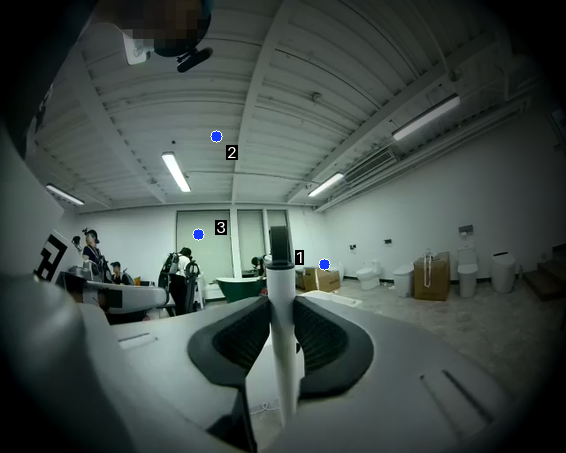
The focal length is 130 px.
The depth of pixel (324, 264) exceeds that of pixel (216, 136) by 8.7 ft.
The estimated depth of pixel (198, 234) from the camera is 10.4 ft.
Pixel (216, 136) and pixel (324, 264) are 14.0 ft apart.
